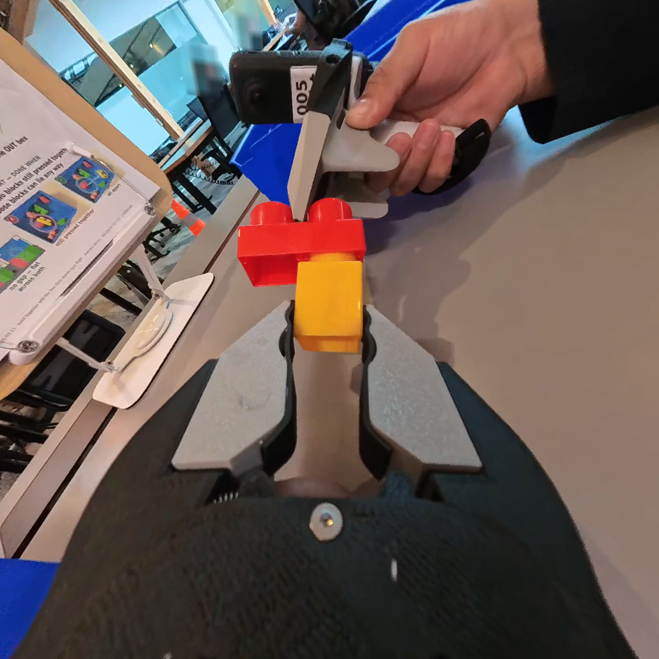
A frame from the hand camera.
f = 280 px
Question: Tell me the distance from the viewpoint to the point at (61, 363).
Answer: 151.0 cm or so.

Question: The point at (385, 308) closer than 37 cm to the lens? Reply YES or NO.
Answer: YES

Question: distance camera the point at (474, 191)
Answer: It's 23.5 cm away.

Question: What's the distance between the point at (385, 308) and the point at (150, 97)?
Answer: Straight line: 647.3 cm.

Question: how far the point at (474, 191) from the point at (222, 268)
Answer: Roughly 36.3 cm in a straight line.

